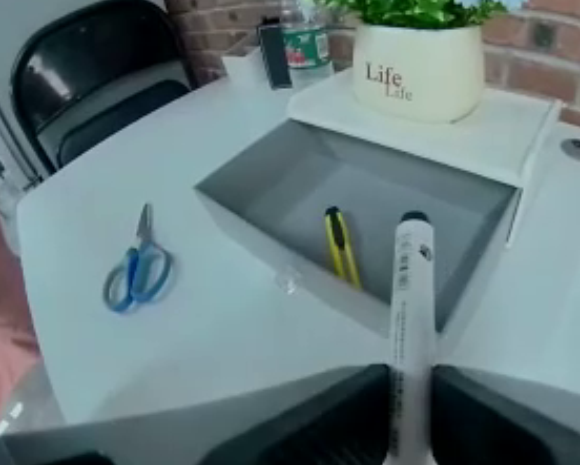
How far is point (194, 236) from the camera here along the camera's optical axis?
0.34 metres

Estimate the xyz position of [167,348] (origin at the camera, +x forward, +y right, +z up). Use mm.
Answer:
(256, -99, -89)

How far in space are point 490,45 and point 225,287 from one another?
46.1 cm

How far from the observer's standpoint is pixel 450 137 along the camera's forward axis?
22.2cm

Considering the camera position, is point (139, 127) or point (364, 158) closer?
point (364, 158)

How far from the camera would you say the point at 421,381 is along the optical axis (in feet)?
0.35

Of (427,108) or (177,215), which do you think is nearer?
(427,108)

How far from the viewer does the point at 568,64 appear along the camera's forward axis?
27.7 cm

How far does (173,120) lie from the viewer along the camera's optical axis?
59.3 centimetres

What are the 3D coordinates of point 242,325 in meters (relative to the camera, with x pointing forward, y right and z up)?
(0.250, -0.037, -0.069)

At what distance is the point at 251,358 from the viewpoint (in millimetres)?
228

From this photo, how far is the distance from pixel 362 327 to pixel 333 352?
2.7 centimetres

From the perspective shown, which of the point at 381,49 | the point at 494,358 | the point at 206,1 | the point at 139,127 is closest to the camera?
the point at 494,358

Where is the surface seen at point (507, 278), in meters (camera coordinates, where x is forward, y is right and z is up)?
(0.201, 0.161, -0.038)

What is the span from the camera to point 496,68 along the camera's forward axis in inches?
14.28

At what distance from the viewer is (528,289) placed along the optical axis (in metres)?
0.19

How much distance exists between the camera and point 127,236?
37.4cm

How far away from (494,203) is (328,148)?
7.28 inches

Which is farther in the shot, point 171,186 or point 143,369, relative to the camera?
point 171,186

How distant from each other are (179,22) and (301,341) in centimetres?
109.5

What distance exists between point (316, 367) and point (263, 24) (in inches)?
21.52

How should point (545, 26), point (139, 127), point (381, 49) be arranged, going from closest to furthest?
point (381, 49)
point (545, 26)
point (139, 127)

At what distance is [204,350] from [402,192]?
214mm
